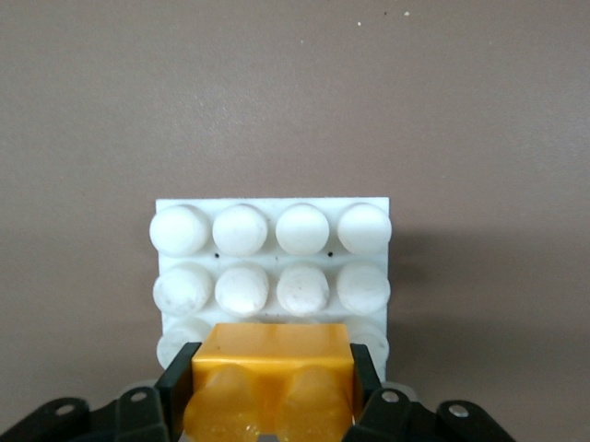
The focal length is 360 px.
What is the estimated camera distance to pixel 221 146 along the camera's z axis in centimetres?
19.8

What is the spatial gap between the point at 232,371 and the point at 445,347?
0.140 metres

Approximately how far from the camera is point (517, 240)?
8.09 inches

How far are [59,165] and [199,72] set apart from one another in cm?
9.4

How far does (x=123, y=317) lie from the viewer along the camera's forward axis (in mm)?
208

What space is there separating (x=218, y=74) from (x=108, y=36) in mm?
62

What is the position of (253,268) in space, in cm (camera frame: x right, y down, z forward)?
(-2.4, 2.3, 19.1)

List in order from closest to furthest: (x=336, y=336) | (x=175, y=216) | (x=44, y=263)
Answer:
(x=336, y=336) → (x=175, y=216) → (x=44, y=263)

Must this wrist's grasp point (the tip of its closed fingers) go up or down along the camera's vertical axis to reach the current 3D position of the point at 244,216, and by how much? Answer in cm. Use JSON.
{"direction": "up", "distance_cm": 6.6}

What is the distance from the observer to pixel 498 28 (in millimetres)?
193

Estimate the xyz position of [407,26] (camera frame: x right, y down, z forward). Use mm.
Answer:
(59, -108, 192)

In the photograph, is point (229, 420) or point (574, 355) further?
point (574, 355)

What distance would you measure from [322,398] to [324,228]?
0.084 m

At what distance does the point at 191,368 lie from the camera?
0.140 m

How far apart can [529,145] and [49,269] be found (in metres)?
0.283

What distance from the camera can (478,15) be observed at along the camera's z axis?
0.192 metres

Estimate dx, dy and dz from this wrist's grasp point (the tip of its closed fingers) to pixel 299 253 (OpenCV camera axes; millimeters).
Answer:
(11, -47, 22)

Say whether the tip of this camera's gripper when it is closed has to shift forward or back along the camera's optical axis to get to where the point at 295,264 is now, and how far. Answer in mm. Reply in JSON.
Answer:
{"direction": "forward", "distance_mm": 29}

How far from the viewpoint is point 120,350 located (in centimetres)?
21.0

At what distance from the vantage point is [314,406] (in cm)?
12.1

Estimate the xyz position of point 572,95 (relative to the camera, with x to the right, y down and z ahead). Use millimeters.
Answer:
(153, -72, 197)

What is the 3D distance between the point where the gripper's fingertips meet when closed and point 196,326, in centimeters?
5.4

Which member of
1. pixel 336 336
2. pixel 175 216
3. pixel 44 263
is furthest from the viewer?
pixel 44 263

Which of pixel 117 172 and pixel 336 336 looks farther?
pixel 117 172

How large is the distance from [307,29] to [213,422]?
18.9 centimetres

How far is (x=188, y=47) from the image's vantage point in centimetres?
19.1
